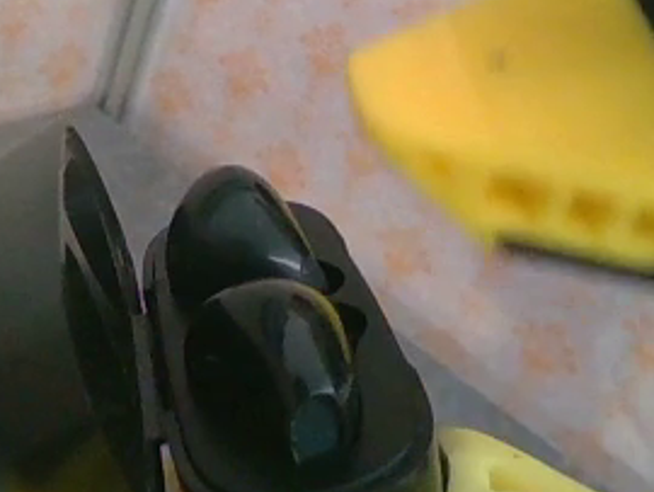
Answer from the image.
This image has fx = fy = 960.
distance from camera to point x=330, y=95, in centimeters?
83.7

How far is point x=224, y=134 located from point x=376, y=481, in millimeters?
861

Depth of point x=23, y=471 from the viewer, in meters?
0.064

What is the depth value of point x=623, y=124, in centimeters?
14.5

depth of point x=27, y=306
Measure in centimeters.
6.3

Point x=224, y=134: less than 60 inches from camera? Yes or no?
Yes

